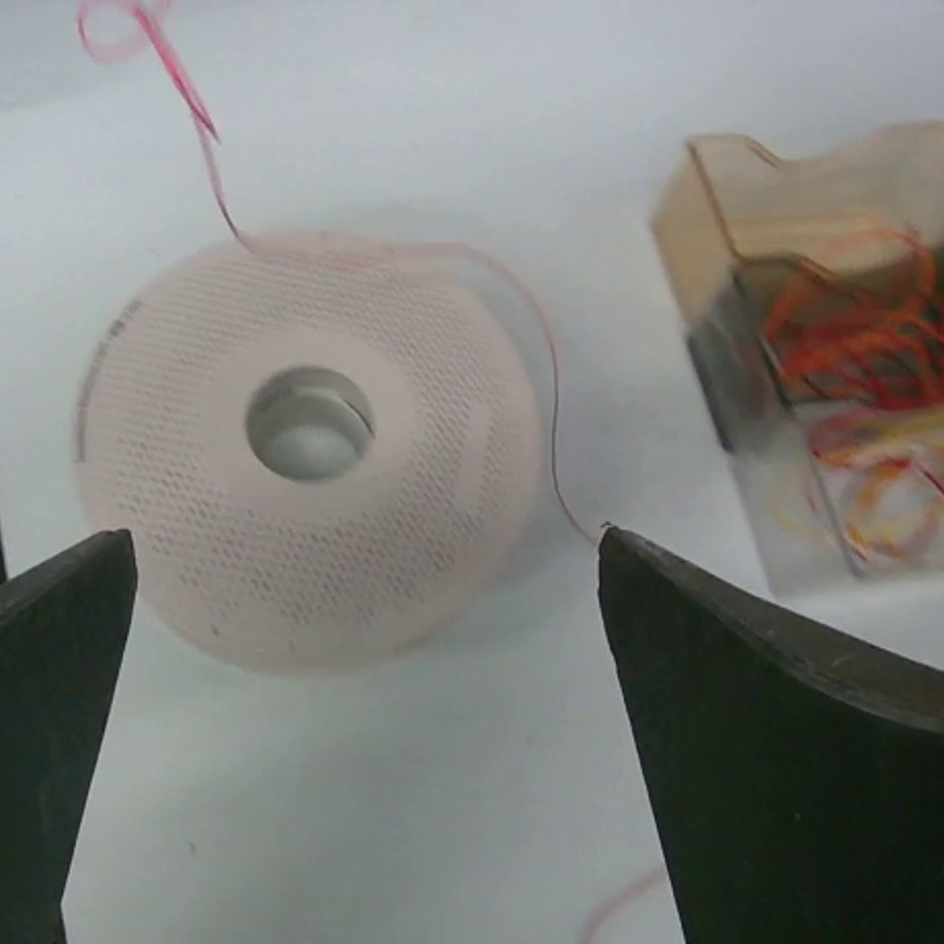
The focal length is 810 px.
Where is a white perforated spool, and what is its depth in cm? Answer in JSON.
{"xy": [282, 573], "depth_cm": 31.8}
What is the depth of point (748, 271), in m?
0.400
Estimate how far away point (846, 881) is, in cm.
7.3
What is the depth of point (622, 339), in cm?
44.9
